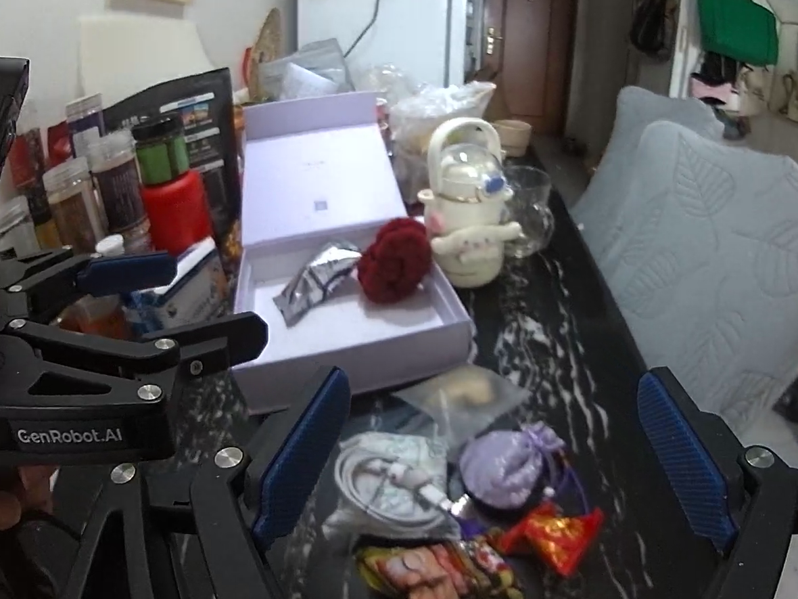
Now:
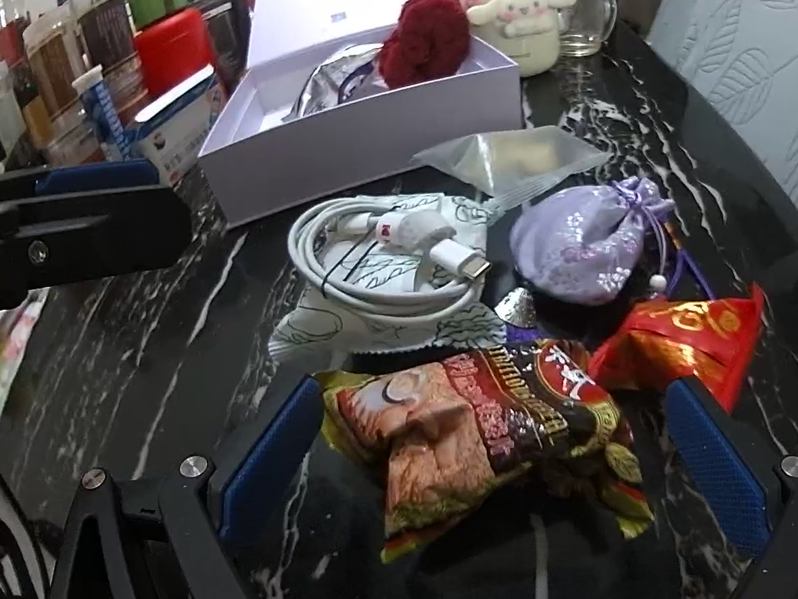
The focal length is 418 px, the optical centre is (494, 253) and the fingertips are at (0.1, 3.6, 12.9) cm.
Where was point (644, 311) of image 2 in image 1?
[532, 519]
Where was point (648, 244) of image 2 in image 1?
[544, 469]
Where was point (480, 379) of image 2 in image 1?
[451, 559]
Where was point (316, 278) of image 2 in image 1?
[359, 505]
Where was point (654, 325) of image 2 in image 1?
[536, 530]
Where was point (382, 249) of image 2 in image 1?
[390, 483]
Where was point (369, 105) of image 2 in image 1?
[361, 348]
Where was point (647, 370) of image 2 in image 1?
[532, 549]
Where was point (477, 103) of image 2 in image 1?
[437, 349]
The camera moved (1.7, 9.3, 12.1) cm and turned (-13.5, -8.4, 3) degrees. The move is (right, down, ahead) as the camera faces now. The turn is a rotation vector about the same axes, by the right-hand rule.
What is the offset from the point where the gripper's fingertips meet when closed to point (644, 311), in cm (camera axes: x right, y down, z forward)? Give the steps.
Match in image 1: (532, 519)
Lens distortion: too large to triangulate
Depth ≈ 12.9 cm
Right of the camera ≈ 4.9 cm
Down from the camera ≈ 1.9 cm
From the fingertips = (right, down, depth) - fingertips = (4.9, 1.9, 12.9) - (0.1, 3.6, 12.9) = (4.8, -1.7, 0.0) cm
Between the fingers? maybe
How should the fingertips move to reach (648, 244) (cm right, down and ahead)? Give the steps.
Match in image 1: (544, 469)
Lens distortion: too large to triangulate
Depth ≈ 18.3 cm
Right of the camera ≈ 7.1 cm
Down from the camera ≈ -0.4 cm
From the fingertips = (right, down, depth) - fingertips = (7.1, -0.4, 18.3) - (0.1, 3.6, 12.9) = (7.0, -4.0, 5.4) cm
Between the fingers? no
